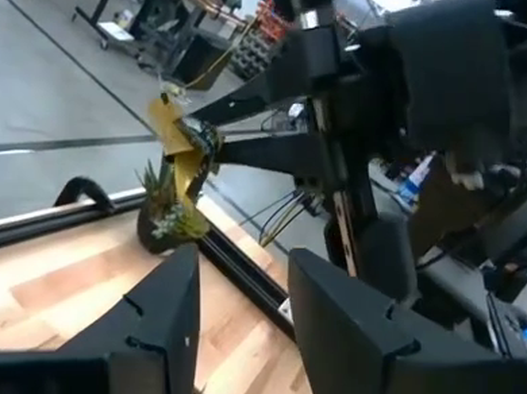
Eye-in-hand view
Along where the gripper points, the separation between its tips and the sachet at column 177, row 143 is 9.8 centimeters.
